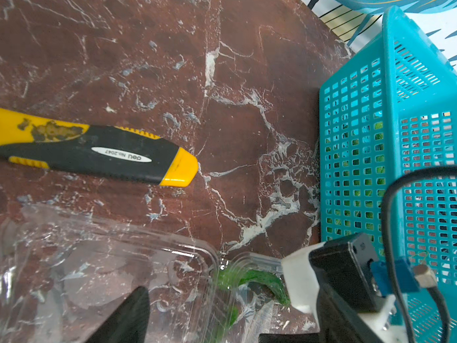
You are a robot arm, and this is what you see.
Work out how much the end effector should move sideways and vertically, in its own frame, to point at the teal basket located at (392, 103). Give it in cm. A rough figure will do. right by 15 centimetres, then up by 4 centimetres
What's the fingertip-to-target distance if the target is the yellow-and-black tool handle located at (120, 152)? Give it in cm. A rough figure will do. roughly 11 centimetres
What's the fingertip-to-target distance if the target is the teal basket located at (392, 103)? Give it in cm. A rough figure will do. roughly 22 centimetres
